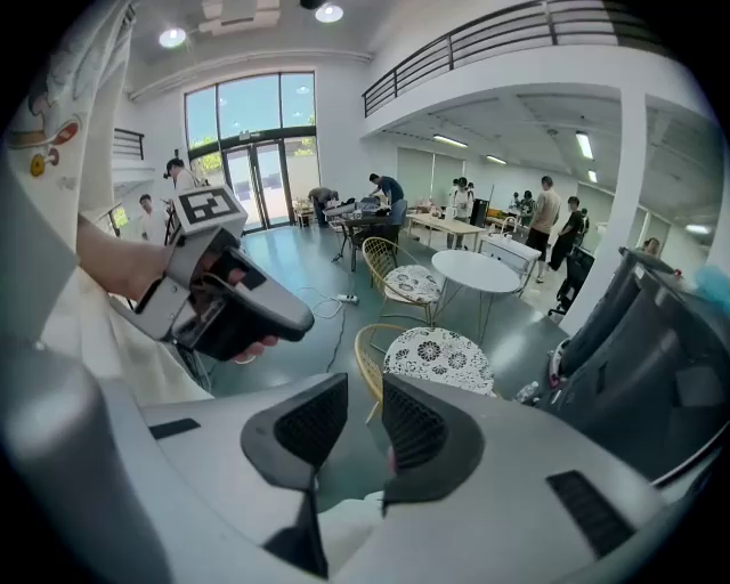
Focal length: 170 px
> How far does the camera sit from the chair at (439, 354)? (Unit: feet) Leave out the unit.
2.1
> Determine whether pixel (341, 335) is positioned at a distance of less than 11 ft from the camera.
yes
> Compared with pixel (290, 351), is the round white table at (489, 268) closer to the camera?
yes
> Say the depth of pixel (452, 266). (Unit: feet) Leave out the unit.
2.9
